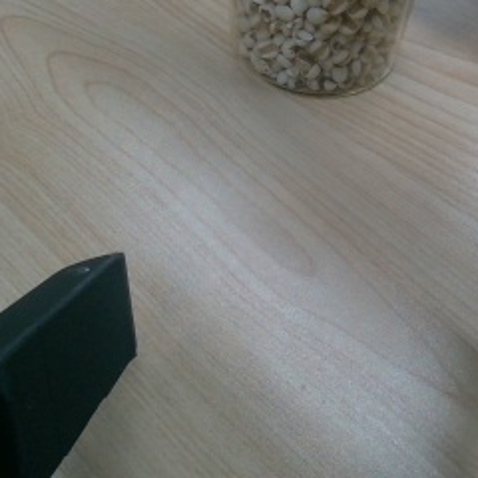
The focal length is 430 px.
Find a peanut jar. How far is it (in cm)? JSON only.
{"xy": [323, 38], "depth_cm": 13.9}
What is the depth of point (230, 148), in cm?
14.2
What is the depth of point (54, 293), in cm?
6.6
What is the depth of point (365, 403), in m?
0.103
